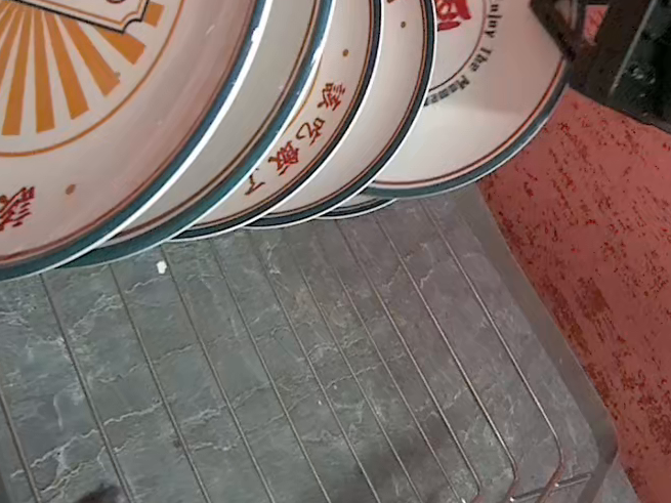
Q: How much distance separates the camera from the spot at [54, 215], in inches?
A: Approx. 9.3 inches.
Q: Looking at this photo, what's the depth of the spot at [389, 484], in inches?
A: Approx. 16.4 inches.
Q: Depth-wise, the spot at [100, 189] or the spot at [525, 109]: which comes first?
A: The spot at [100, 189].
